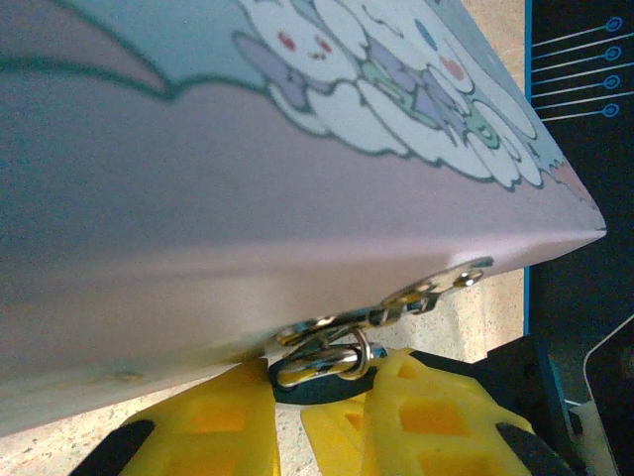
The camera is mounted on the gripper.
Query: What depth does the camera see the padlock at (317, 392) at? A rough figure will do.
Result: 9 cm or so.
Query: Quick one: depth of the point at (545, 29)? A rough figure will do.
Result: I'd say 56 cm.
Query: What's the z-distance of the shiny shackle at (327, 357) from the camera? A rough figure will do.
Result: 7 cm or so.
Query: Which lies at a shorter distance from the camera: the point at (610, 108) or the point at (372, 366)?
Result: The point at (372, 366) is closer to the camera.
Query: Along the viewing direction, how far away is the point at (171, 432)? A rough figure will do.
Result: Looks like 6 cm.
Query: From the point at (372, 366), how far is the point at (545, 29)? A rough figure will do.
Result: They're about 67 cm apart.
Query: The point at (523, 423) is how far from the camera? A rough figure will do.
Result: The depth is 6 cm.
